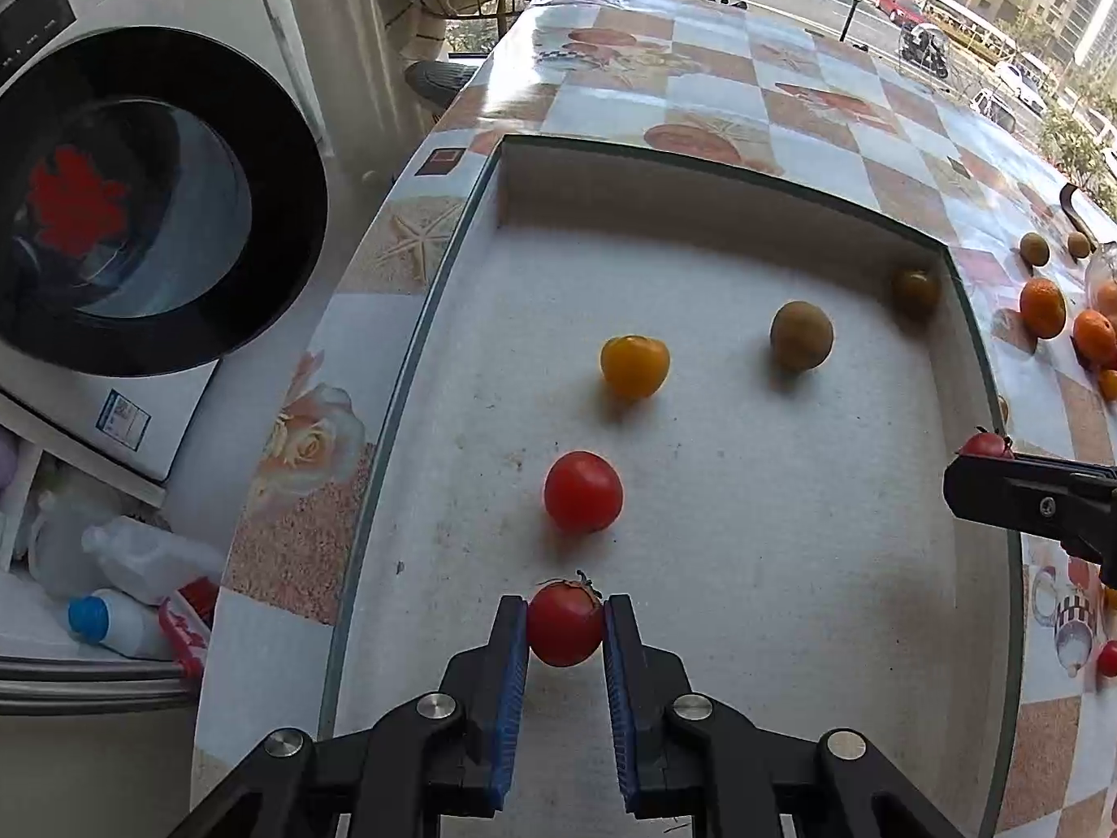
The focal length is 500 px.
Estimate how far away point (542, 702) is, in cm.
13.4
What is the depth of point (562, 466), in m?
0.139
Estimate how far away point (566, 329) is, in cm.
17.5
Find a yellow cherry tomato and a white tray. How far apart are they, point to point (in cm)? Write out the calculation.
Yellow cherry tomato: at (635, 364), depth ≈ 15.0 cm
White tray: at (785, 544), depth ≈ 15.0 cm
Difference across the image ≈ 7.5 cm
Depth difference = 15.0 - 15.0 = 0.0 cm
Distance = sqrt(difference across the image^2 + depth difference^2) = sqrt(7.5^2 + 0.0^2) = 7.5 cm
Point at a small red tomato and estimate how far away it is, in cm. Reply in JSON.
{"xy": [563, 617], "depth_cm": 11.4}
